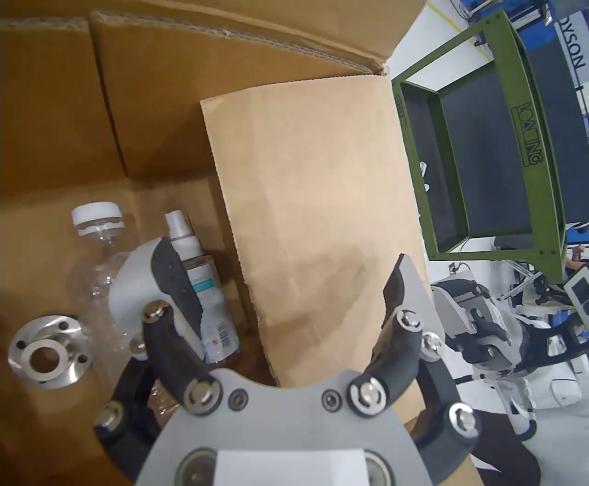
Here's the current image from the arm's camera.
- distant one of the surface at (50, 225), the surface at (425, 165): the surface at (425, 165)
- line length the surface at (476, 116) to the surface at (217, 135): 1233 millimetres
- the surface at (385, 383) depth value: 62 millimetres
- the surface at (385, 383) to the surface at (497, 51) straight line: 912 millimetres
